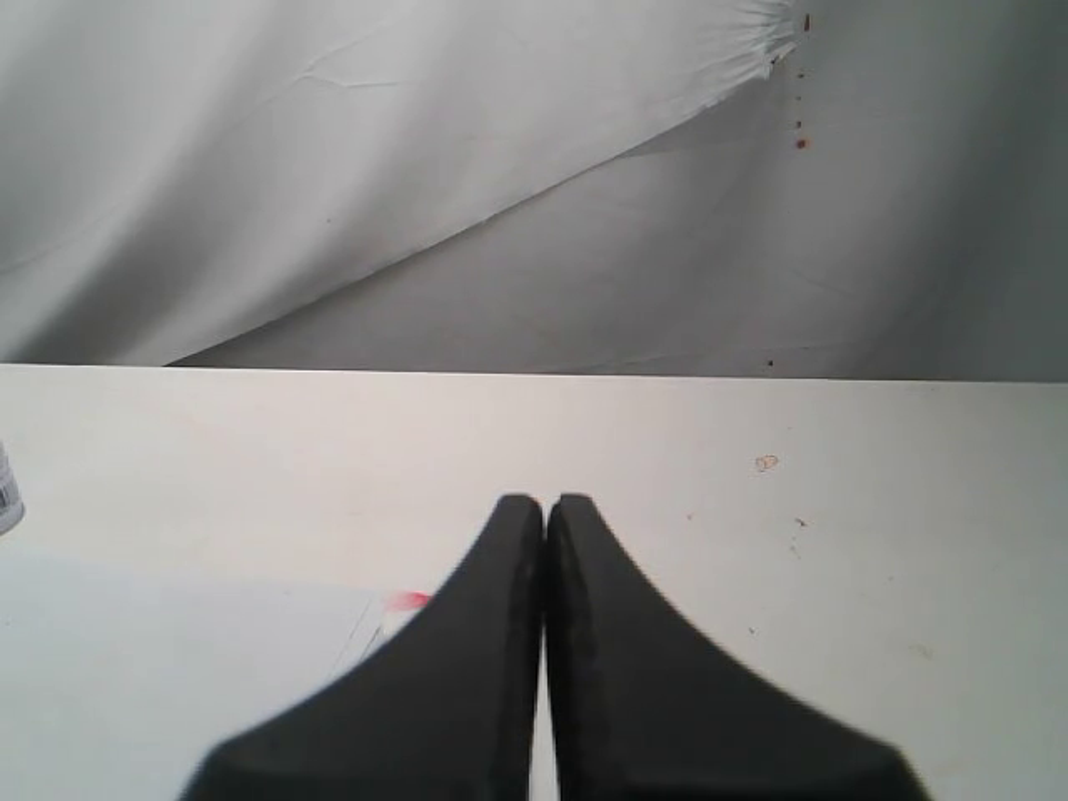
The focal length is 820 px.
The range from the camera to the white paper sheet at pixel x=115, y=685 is 40.1 centimeters.
